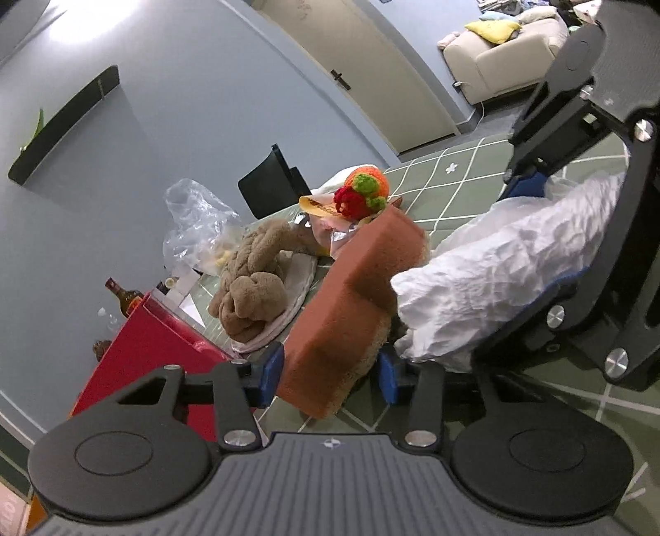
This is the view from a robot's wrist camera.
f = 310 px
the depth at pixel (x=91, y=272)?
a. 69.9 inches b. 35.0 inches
b. 35.0 inches

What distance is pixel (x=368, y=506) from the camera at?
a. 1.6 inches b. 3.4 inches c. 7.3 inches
a. 1.6 inches

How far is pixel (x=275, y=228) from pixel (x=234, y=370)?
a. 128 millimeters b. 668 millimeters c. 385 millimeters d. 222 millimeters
d. 222 millimeters

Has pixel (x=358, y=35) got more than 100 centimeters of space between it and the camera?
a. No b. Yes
b. Yes

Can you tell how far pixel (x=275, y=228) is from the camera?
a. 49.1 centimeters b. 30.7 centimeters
b. 30.7 centimeters

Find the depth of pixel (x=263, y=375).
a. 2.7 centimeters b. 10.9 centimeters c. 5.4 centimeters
b. 10.9 centimeters

